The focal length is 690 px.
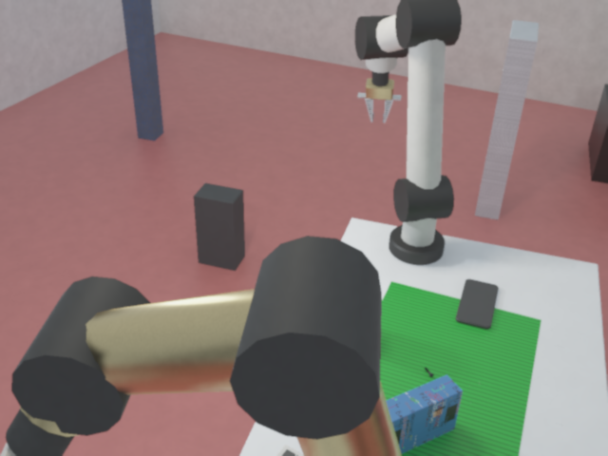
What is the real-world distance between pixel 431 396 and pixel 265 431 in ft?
0.906

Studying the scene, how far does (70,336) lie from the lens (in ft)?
2.050

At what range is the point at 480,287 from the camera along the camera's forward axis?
4.734 ft

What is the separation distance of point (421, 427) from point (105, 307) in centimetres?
61.1

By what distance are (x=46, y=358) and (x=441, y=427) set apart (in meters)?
0.709

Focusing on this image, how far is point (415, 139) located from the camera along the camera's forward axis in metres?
1.419

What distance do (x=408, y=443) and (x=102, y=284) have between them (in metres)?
0.613

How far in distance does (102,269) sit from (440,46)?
1784mm

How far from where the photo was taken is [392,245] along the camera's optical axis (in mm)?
1528

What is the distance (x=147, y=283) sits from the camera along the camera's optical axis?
8.620 ft

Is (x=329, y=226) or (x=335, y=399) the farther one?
(x=329, y=226)

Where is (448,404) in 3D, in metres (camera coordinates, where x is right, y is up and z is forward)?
(0.229, -0.279, 1.087)

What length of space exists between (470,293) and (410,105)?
1.332ft

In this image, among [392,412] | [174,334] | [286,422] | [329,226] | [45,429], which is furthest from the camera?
[329,226]

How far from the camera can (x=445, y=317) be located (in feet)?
4.500

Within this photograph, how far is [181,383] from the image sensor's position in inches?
22.45

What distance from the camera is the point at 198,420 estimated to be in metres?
2.084

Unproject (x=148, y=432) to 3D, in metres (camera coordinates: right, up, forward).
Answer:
(-0.461, -0.608, 2.041)

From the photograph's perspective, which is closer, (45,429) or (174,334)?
(174,334)

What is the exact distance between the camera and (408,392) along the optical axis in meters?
1.081

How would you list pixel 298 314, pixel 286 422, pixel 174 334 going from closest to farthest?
pixel 298 314 → pixel 286 422 → pixel 174 334

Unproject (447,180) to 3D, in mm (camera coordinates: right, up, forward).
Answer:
(306, 100, 1462)

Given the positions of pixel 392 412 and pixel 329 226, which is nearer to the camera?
pixel 392 412
